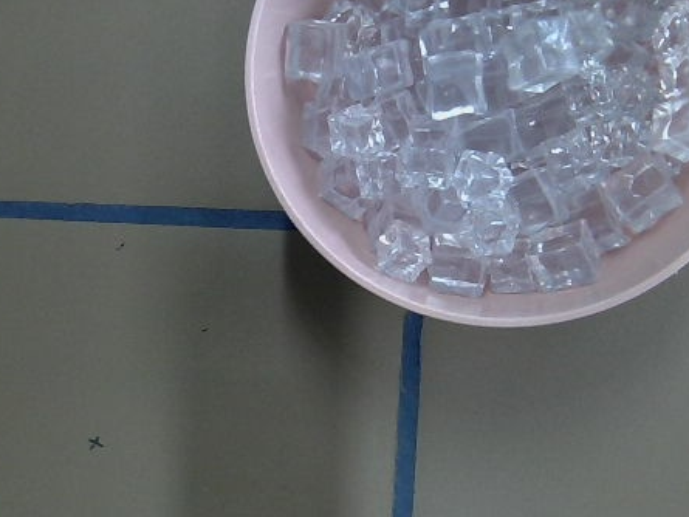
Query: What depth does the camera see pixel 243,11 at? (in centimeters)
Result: 39.2 centimeters
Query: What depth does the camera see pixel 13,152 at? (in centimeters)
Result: 39.8 centimeters
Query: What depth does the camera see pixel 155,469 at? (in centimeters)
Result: 37.6 centimeters
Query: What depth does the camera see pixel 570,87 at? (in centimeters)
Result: 30.8 centimeters
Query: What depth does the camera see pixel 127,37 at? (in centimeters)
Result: 39.7 centimeters
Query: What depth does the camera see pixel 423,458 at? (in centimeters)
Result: 36.5 centimeters
